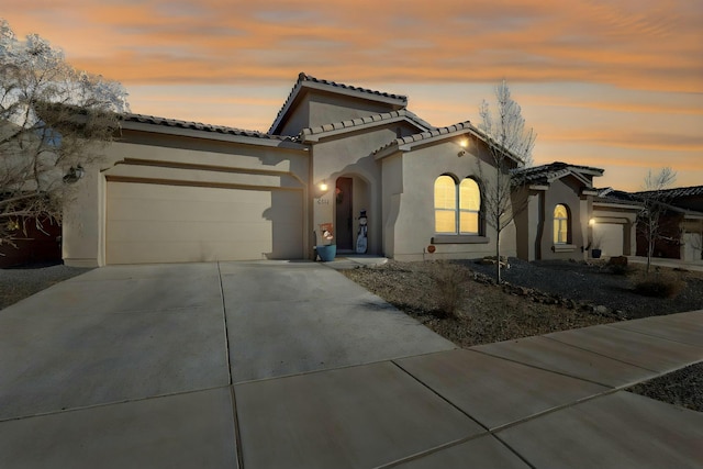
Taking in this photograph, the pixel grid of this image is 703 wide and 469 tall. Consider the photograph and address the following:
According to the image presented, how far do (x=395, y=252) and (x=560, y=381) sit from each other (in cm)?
729

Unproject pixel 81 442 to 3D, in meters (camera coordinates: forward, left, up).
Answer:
(2.45, 2.11, -1.62)

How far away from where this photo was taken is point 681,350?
4.63 meters

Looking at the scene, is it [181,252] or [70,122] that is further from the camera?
[181,252]

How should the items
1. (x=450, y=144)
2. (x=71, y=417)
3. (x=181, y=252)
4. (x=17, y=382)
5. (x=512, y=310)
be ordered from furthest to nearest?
(x=450, y=144) → (x=181, y=252) → (x=512, y=310) → (x=17, y=382) → (x=71, y=417)

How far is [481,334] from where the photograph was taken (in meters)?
5.13

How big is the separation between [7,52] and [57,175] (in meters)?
2.89

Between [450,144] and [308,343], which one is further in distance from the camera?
[450,144]

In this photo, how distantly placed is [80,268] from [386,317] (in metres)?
8.43

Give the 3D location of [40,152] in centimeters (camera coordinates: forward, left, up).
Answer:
(703, 699, 185)

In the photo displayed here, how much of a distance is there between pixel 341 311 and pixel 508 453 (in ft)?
12.1

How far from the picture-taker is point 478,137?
39.1 feet

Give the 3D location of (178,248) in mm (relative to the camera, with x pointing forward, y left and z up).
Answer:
(9930, 5485, -453)

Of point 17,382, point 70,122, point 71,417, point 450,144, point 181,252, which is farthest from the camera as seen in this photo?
point 450,144

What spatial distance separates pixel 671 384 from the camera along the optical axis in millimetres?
3557

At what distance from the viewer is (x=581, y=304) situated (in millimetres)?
7008

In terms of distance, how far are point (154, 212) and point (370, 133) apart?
8011 mm

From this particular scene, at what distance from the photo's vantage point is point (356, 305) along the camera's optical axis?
6.13 meters

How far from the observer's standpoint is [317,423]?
270 cm

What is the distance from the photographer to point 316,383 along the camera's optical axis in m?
3.41

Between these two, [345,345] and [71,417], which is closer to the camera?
[71,417]

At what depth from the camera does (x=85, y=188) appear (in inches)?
345

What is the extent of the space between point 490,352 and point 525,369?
0.60 meters
